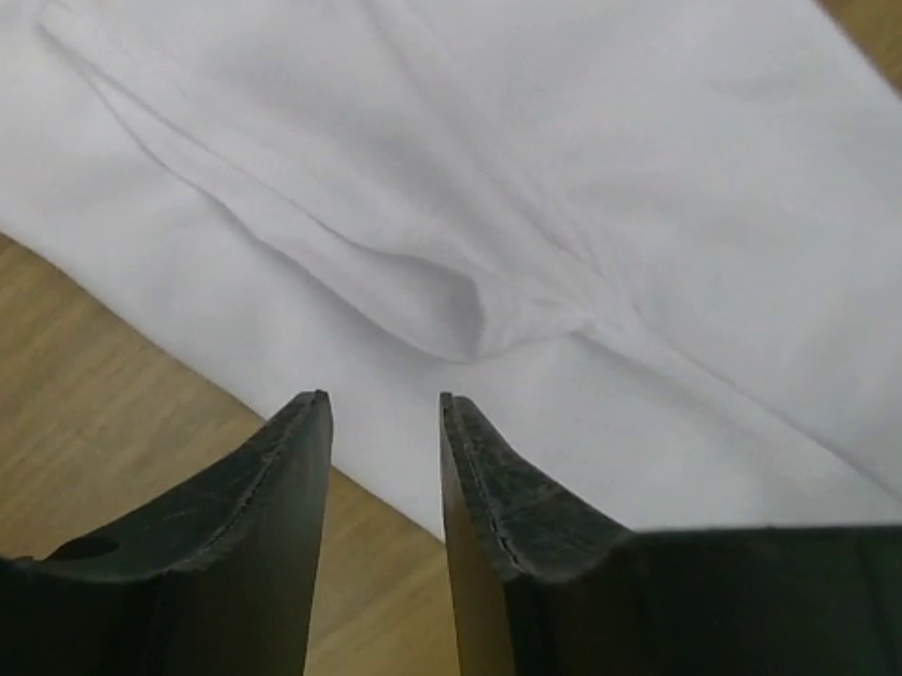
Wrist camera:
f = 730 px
> Is the gripper pointing at the white cloth at 382,137 tightly enough, meaning within 2.4 cm?
Options: Yes | No
Yes
> Depth estimate for the white cloth at 382,137, please.
Options: 11.9 cm | 6.3 cm | 22.6 cm
22.6 cm
